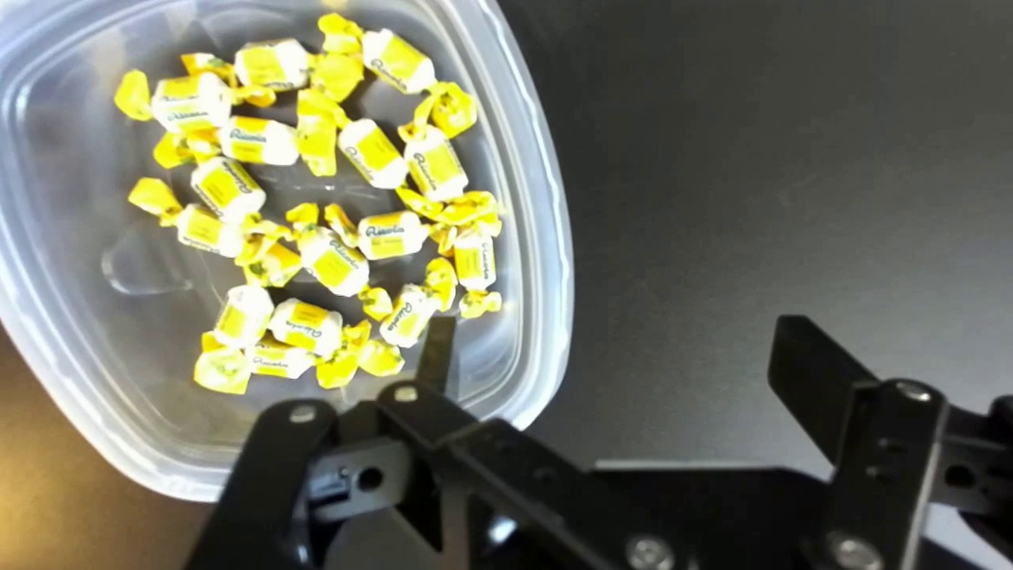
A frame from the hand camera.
**To grasp the candy @ (x=240, y=325), what opening width is needed in cm?**
2.1cm

**Compute the real length of the candy @ (x=240, y=325).
a: 6.4cm
b: 4.4cm
c: 3.1cm**
c

**How far would I have to move to get from the candy @ (x=240, y=325) to the container @ (x=111, y=291) in a straight line?
a: 15.4cm
b: 4.9cm
c: 8.7cm**
b

**Along the viewing direction, how far away is the candy @ (x=240, y=325)?
a: 25.3cm
b: 36.3cm
c: 12.3cm
d: 17.7cm**
a

